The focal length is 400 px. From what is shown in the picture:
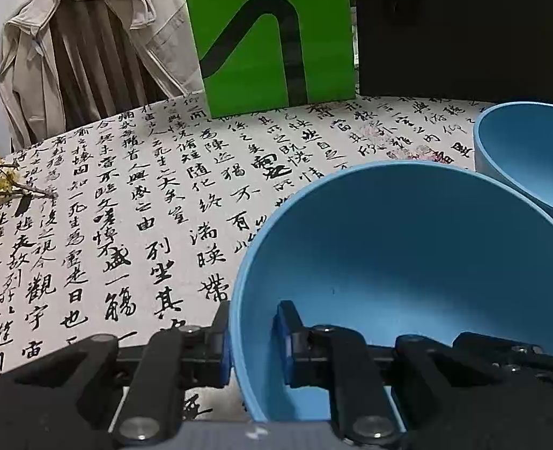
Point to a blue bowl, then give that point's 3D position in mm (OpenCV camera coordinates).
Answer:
(423, 262), at (75, 19, 196)

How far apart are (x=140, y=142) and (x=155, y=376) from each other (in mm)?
400

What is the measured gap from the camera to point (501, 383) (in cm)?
7.1

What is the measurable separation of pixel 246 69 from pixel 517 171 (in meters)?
0.30

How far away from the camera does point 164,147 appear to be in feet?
1.36

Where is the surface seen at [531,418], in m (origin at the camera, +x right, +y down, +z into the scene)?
(0.046, 0.035, 0.055)

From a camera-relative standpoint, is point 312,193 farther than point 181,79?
No

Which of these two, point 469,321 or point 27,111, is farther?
point 27,111

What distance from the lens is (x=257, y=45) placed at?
405 mm

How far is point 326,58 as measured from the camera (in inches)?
16.58

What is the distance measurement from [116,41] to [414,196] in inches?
41.67

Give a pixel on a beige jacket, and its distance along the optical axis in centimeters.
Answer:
(35, 50), 85.8 centimeters

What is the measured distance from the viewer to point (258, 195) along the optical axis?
1.082 ft

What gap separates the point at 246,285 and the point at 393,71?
0.38m

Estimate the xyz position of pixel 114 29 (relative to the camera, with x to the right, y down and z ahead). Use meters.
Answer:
(-0.445, -0.539, 0.952)

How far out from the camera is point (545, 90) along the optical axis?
0.39 m

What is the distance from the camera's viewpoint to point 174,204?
0.33 meters

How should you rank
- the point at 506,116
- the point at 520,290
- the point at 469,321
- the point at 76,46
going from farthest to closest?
1. the point at 76,46
2. the point at 506,116
3. the point at 469,321
4. the point at 520,290

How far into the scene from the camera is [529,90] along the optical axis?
398mm
